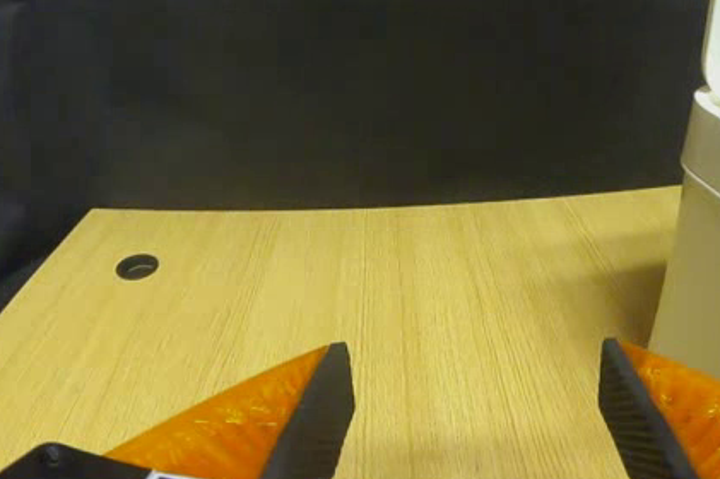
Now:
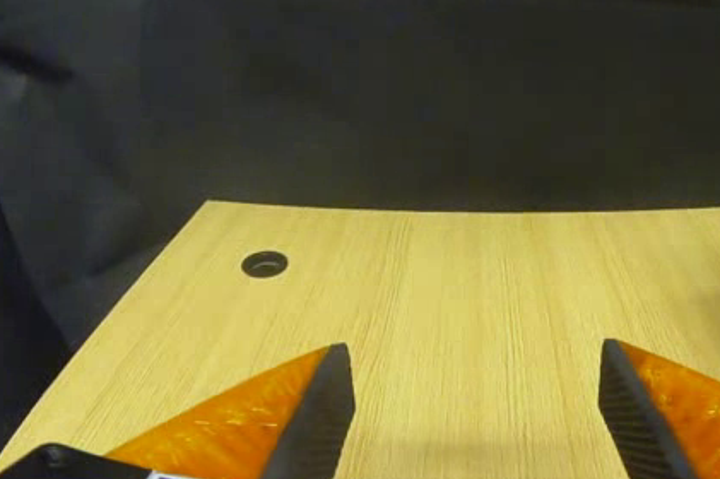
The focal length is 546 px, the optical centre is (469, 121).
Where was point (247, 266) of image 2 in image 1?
[121, 269]
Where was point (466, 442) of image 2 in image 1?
hidden
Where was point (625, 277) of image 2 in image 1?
[485, 269]
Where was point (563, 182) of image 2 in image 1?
[419, 175]
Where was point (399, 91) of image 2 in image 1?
[245, 91]
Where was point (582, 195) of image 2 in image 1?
[441, 188]
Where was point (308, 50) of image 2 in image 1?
[158, 56]
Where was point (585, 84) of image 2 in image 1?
[427, 75]
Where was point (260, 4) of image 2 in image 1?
[112, 14]
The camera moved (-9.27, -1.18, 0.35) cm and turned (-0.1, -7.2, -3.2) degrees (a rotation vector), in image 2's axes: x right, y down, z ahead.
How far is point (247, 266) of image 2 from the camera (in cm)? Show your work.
In image 1: (121, 269)
Lens distortion: too large to triangulate
Estimated depth ≈ 55.8 cm
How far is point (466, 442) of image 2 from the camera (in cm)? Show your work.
In image 1: hidden, so can't triangulate
Estimated depth ≈ 35.6 cm
